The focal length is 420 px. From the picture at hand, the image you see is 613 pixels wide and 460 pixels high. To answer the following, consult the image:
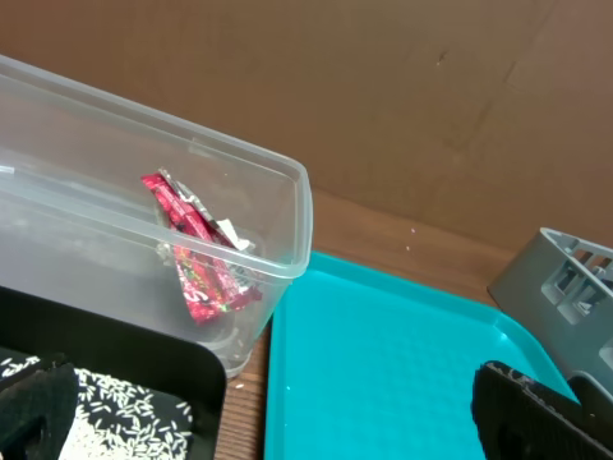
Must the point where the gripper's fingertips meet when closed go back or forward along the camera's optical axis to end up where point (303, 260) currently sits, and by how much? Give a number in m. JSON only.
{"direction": "forward", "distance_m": 0.157}

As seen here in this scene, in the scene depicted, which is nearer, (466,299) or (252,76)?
(466,299)

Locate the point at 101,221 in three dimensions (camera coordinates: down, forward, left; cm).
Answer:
(-0.4, 21.7, 11.1)

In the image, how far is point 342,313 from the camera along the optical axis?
40.2 centimetres

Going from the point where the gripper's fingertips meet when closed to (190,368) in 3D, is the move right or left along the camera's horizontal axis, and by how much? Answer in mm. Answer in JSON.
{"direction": "left", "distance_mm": 63}

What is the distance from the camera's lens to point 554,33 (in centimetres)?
55.0

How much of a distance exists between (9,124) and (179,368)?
0.959ft

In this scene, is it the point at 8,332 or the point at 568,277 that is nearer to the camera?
the point at 8,332

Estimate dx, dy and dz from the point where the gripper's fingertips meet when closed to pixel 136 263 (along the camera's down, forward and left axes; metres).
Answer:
(-0.014, 0.143, 0.093)

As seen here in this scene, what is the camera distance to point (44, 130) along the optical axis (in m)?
0.37

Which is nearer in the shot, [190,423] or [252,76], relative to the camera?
[190,423]

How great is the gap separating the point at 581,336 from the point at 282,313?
0.31 m

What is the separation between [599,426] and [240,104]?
55.5 centimetres

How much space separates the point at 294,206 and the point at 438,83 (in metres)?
0.35

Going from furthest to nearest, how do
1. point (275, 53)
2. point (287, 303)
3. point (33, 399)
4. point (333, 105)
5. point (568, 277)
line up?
point (333, 105)
point (275, 53)
point (568, 277)
point (287, 303)
point (33, 399)

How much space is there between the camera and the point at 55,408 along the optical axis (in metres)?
0.08

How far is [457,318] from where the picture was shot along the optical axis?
1.550ft

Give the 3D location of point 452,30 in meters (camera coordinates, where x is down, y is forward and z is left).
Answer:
(-0.253, 0.537, -0.184)

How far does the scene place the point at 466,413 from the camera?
352mm

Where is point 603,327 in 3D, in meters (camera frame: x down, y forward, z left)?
(0.095, 0.422, -0.289)

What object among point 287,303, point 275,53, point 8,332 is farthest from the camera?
point 275,53

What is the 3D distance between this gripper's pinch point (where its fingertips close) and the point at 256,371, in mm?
223

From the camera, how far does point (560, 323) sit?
46.2 cm

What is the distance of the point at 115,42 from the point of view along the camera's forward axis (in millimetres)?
514

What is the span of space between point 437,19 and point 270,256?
0.38 metres

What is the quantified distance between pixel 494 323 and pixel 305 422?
11.62 inches

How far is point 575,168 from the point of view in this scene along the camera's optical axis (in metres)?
0.65
